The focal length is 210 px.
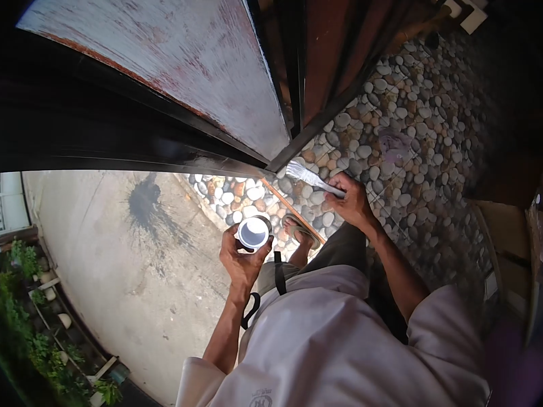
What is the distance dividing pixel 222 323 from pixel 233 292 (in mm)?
72

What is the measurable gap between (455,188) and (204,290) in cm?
203.2

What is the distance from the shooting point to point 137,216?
5.055 feet

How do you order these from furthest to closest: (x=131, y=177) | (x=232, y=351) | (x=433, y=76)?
(x=131, y=177), (x=433, y=76), (x=232, y=351)

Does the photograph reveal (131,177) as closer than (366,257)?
No

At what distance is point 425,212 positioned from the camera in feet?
3.555

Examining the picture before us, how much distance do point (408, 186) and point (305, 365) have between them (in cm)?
122.6

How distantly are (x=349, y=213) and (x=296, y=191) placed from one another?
86.1 cm

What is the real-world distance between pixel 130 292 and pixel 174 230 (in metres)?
0.989

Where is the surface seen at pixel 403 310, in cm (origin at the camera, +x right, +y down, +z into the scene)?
(26.9, 21.8, 32.2)

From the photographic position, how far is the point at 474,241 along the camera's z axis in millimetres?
1027

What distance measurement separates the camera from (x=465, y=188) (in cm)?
100.9

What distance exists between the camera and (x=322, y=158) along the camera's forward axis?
46.30 inches

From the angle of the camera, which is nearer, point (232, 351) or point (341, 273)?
point (232, 351)

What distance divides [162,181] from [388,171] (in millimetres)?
1608

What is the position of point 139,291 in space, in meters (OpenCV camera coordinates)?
(-1.315, 0.853, 1.620)

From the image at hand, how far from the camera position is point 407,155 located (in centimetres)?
107.6

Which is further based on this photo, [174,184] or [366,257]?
[174,184]

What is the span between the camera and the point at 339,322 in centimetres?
28.9

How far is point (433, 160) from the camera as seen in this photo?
40.93 inches

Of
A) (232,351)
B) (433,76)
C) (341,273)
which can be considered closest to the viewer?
(232,351)

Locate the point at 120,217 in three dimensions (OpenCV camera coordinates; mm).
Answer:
(-1423, 122, 1589)

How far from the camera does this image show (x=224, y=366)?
0.315m
